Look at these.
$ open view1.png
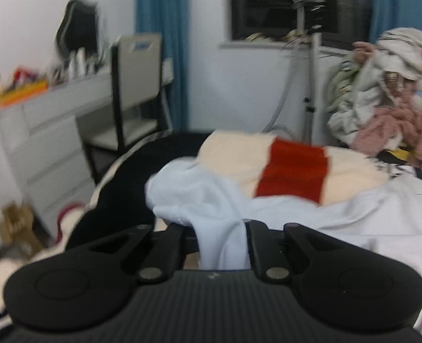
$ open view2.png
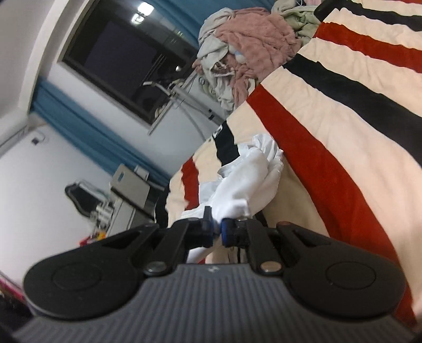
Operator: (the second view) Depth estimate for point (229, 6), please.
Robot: 130.4 centimetres.
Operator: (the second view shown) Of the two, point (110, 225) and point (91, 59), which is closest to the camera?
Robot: Point (110, 225) is closest.
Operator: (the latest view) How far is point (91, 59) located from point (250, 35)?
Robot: Roughly 173.8 centimetres.
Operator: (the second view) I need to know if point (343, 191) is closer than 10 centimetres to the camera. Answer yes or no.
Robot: No.
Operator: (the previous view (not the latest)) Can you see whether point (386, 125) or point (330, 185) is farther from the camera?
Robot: Point (386, 125) lies farther out.
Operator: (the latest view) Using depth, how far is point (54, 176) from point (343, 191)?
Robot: Roughly 223.9 centimetres in a straight line.
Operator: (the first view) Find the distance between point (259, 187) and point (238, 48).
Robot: Close to 135.9 centimetres.
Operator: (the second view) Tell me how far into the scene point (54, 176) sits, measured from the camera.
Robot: It's 152.1 centimetres away.
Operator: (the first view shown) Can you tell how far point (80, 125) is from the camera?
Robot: The camera is 101.1 centimetres from point (80, 125).
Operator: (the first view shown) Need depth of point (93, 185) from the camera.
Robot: Depth: 102.7 centimetres.
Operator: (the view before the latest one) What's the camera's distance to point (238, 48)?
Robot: I'd say 131.8 centimetres.
